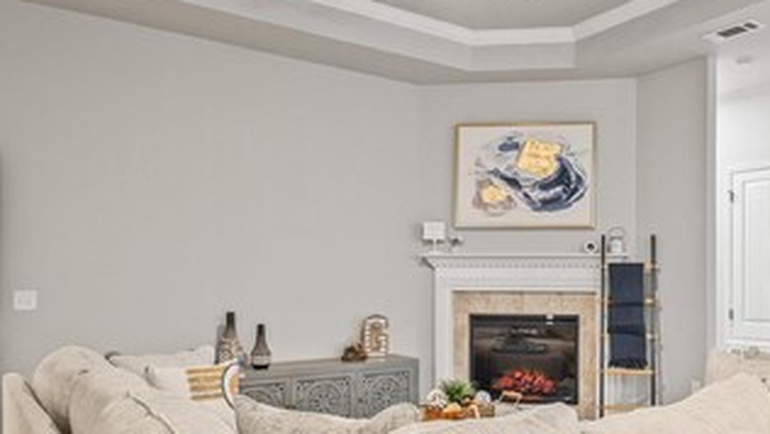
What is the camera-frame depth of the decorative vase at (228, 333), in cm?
496.7
